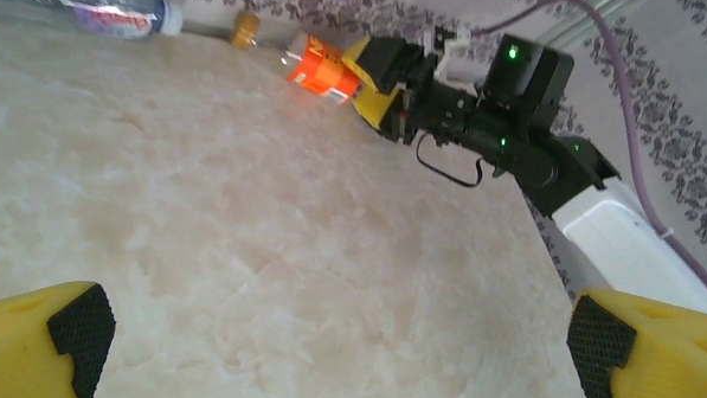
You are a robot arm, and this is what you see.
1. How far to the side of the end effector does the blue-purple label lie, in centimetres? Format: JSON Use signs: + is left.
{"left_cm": 20.0}
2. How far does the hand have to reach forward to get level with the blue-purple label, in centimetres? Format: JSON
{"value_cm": 33.4}
